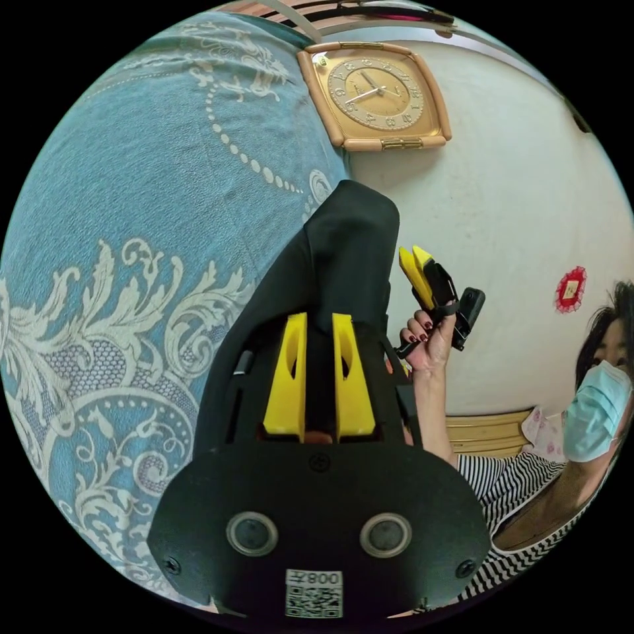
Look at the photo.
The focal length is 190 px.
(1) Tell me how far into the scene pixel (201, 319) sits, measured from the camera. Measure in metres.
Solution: 0.142
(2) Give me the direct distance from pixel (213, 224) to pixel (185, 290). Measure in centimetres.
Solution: 7.0
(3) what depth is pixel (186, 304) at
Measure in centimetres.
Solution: 12.9
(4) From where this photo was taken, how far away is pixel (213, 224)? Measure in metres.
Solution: 0.145
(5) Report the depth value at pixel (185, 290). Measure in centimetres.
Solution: 12.7
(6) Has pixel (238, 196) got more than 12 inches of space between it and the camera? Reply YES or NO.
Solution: NO
